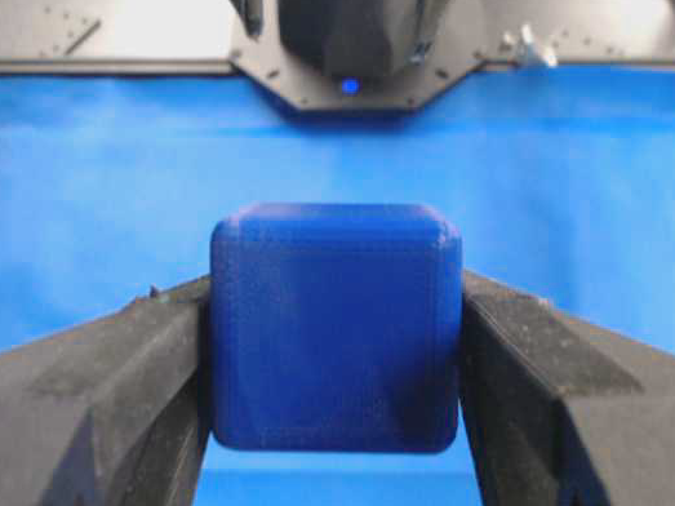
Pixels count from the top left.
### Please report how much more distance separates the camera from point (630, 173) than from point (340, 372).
about 45.4 cm

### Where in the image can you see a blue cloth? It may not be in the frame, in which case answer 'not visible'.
(600, 199)

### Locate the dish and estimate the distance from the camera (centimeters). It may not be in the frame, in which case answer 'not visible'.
not visible

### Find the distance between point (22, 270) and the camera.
about 54.1 cm

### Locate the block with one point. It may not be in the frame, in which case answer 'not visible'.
(336, 327)

